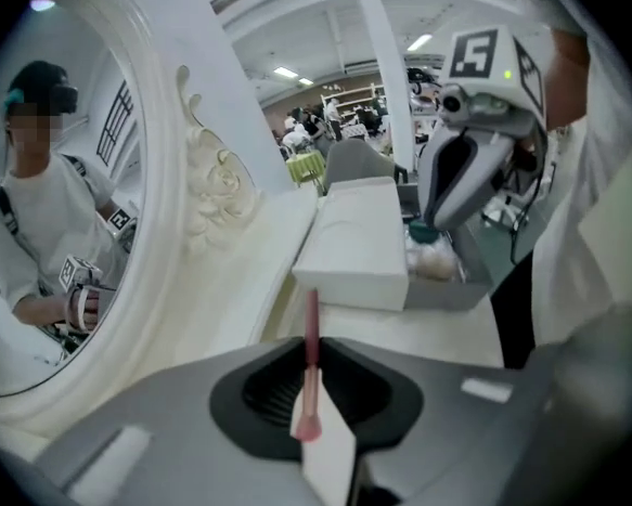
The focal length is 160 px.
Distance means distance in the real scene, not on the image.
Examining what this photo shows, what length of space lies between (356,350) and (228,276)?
215 mm

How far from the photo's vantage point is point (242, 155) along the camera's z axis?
0.349m

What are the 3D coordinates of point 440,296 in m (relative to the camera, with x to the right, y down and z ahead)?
(0.149, 0.051, 0.166)

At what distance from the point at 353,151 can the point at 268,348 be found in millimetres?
1184

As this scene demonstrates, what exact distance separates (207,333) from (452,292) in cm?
29.7

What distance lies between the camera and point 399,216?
237mm

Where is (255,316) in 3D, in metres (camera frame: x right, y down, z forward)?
(-0.067, 0.072, 0.167)

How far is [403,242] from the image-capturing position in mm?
199

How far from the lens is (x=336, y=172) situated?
3.348ft

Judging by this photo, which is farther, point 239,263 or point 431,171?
point 239,263

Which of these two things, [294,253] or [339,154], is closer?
[294,253]

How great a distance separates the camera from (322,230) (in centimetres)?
26.3

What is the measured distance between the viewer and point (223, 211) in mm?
255

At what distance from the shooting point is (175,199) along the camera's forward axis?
0.540 ft

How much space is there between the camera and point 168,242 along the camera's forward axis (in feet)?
0.513

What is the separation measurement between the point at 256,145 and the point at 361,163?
801 mm

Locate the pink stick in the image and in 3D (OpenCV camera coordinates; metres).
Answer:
[312,327], at (-0.002, 0.054, 0.111)

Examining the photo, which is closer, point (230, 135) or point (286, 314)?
point (286, 314)
